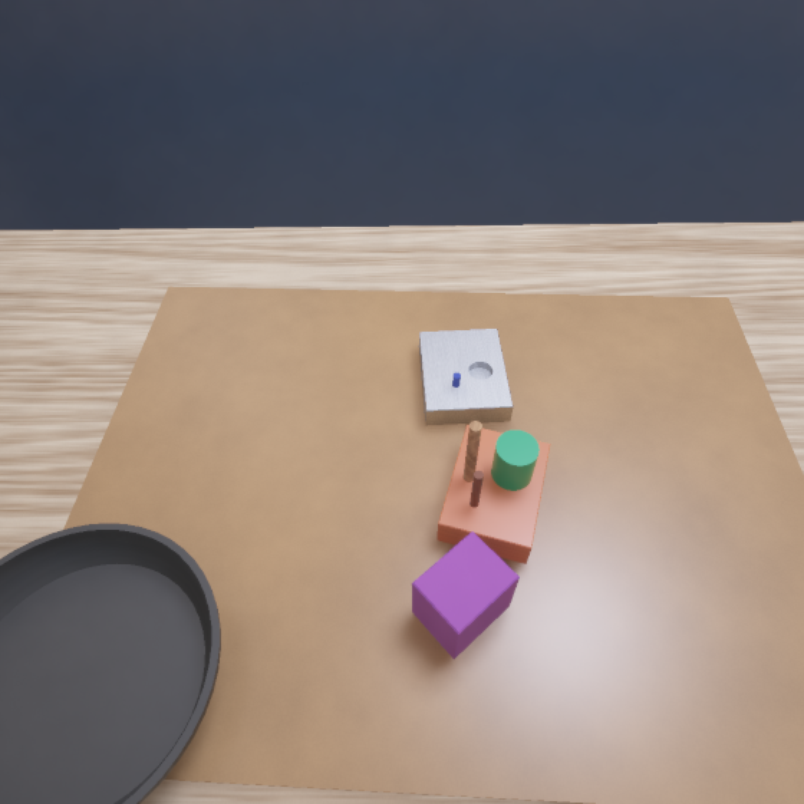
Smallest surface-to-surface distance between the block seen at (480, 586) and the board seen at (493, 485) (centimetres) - 0.8cm
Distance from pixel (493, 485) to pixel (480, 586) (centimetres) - 6.4cm
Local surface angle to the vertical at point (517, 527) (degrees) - 90°
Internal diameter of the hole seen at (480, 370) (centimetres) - 1.5cm
